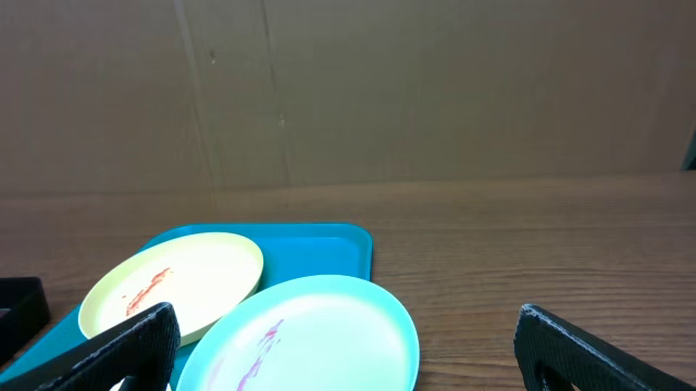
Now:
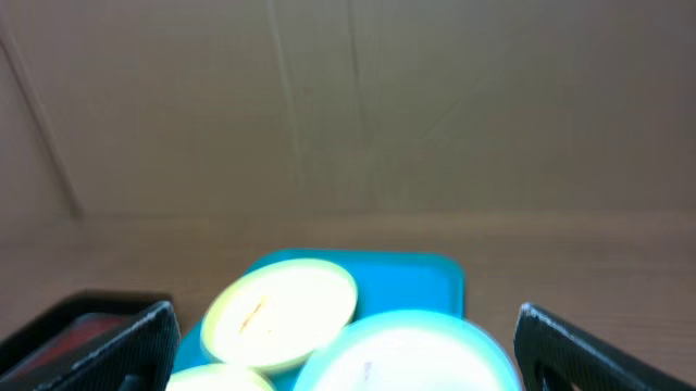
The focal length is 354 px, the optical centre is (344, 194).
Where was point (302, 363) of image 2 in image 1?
[202, 335]
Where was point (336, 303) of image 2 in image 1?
[240, 273]
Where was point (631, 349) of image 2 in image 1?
[513, 294]
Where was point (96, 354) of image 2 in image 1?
on the gripper
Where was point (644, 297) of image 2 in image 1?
[525, 249]
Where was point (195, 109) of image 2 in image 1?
[74, 66]
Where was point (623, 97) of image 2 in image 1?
[513, 73]
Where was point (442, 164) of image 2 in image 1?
[353, 134]
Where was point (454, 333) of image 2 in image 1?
[359, 293]
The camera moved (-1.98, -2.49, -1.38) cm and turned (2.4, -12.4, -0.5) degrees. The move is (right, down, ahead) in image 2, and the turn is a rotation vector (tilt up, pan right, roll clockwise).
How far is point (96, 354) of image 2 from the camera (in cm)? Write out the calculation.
In image 1: it moves with the camera, so can't triangulate
Depth ~ 6.6 cm
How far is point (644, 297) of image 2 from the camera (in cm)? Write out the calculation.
In image 1: (525, 249)
Lens distortion: small
Corrected for the turn = (525, 249) rotated by (-2.4, 12.4, 0.5) degrees = (637, 276)
Disparity in y = 276 - 297 = -21 px
Pixels from centre = 276 - 194 = 82 px
Depth = (focal length * move down - pixels from centre * move ahead) / disparity = (354 * (-2.49) - 82 * (-1.38)) / (-21) = (-881.46 - (-113.16)) / (-21) = -768.3 / (-21) = 36.6 cm
